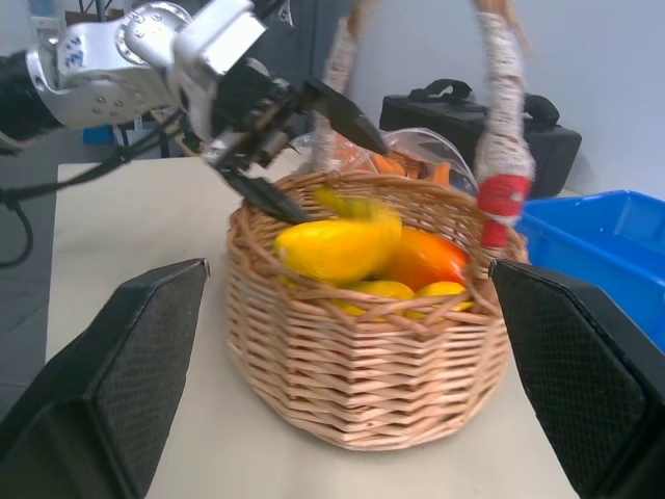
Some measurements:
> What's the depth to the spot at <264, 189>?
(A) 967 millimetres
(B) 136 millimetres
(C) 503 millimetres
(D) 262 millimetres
(D)
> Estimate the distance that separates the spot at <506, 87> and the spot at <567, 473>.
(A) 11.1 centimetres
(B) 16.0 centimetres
(B)
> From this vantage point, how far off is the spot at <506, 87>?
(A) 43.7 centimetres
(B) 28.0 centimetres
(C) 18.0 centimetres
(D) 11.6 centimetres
(C)
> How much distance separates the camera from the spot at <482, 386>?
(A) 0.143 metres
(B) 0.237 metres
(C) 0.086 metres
(B)
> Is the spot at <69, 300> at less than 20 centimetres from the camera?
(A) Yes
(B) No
(B)
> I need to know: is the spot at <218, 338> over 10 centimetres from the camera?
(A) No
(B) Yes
(B)
